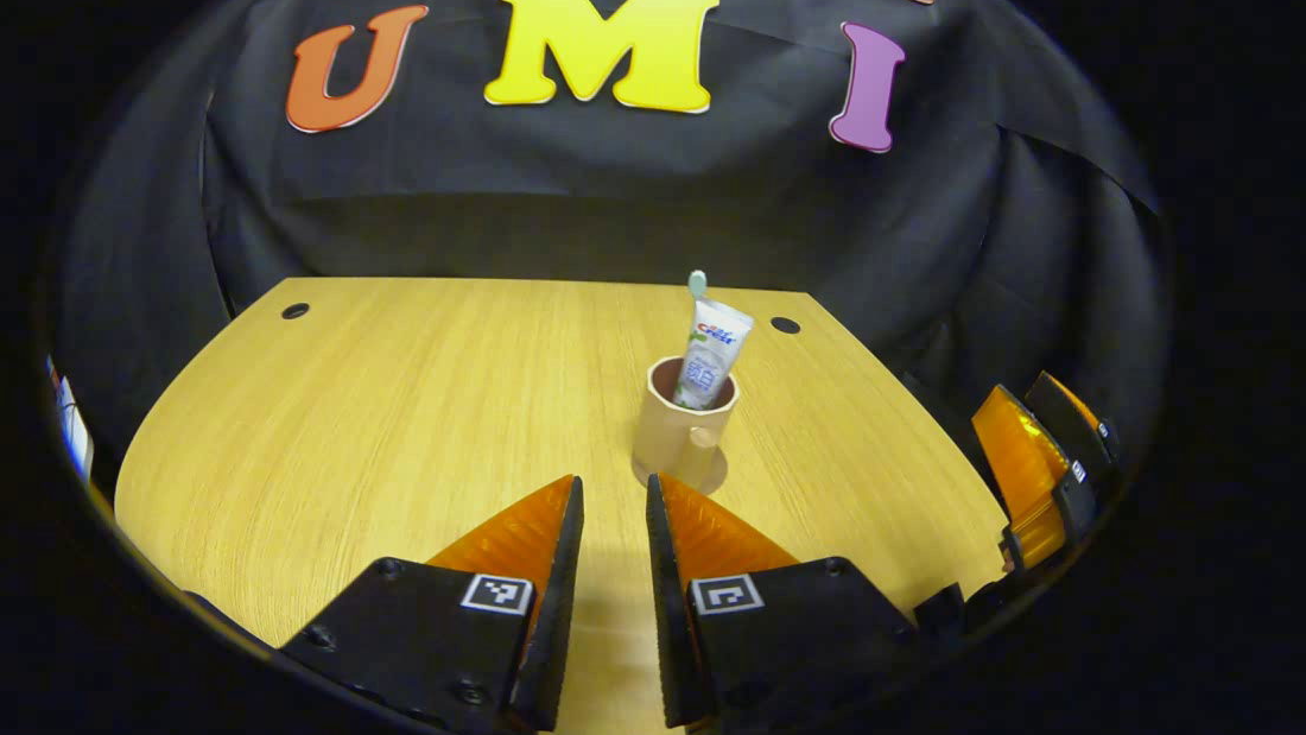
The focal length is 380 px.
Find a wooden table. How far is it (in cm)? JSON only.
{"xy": [388, 404], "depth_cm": 32.9}
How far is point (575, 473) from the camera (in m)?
0.295
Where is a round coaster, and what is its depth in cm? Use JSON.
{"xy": [711, 479], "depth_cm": 29.6}
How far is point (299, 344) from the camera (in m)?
0.379
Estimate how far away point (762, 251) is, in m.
0.570
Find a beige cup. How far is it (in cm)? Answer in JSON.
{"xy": [680, 433], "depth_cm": 25.9}
